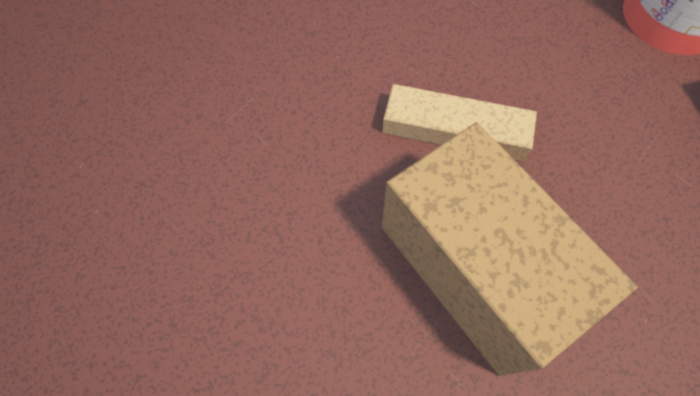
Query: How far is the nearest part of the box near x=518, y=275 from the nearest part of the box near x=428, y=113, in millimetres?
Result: 17
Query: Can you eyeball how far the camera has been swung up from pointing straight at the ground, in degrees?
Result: 23
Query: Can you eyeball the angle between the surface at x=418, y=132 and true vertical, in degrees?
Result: 0
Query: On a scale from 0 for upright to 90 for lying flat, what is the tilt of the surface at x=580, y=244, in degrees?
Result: 90
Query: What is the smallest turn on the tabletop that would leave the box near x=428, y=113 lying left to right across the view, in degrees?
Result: 14
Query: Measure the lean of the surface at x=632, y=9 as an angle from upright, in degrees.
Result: 0
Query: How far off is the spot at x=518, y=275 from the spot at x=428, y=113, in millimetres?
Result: 102
